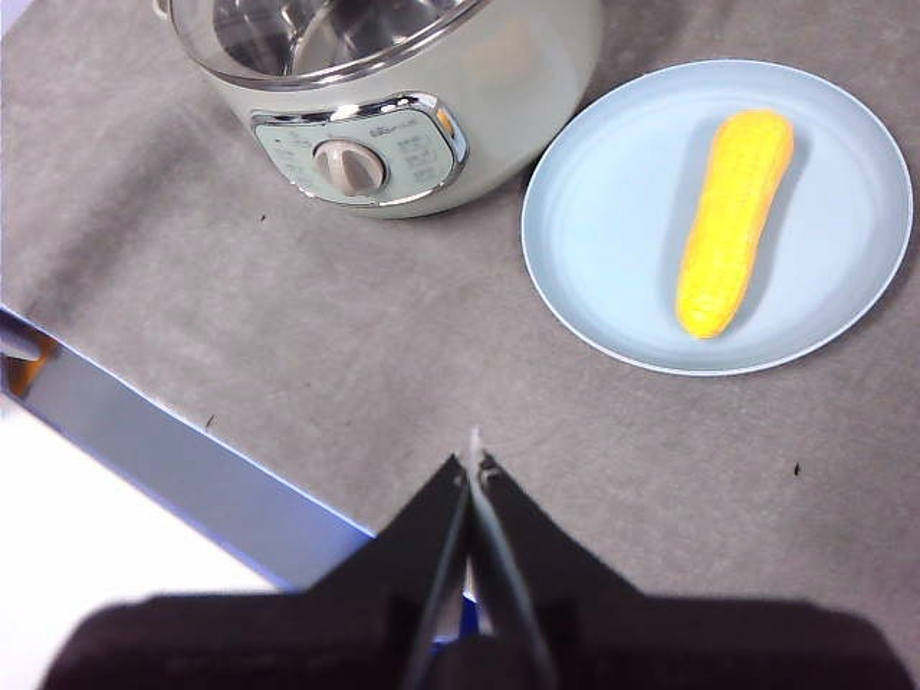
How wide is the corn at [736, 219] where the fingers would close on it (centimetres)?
roughly 3 cm
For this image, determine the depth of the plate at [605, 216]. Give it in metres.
roughly 0.40 m
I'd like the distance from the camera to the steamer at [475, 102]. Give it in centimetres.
roughly 35 cm
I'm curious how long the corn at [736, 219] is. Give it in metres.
roughly 0.13 m
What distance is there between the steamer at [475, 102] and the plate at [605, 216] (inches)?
roughly 4 in
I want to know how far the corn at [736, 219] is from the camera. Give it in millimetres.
roughly 331 mm
